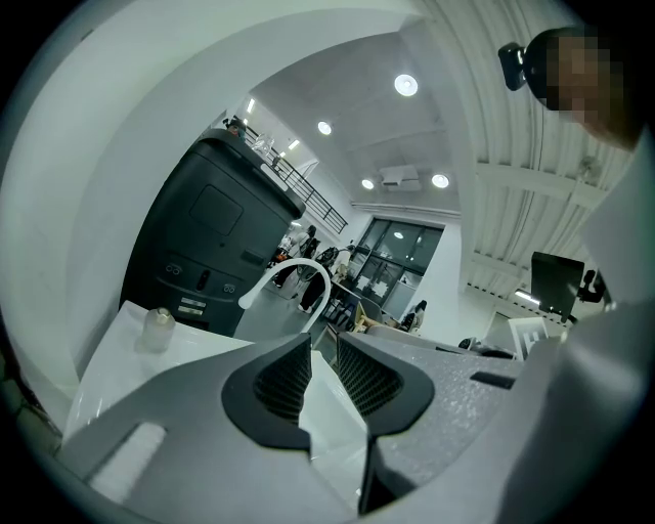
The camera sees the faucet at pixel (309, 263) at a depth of 14.6 inches.
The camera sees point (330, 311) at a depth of 131.0 inches.
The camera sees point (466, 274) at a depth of 110.0 inches.
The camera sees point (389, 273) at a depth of 217.1 inches.
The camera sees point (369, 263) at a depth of 244.6 inches.
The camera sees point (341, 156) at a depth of 216.1 inches.
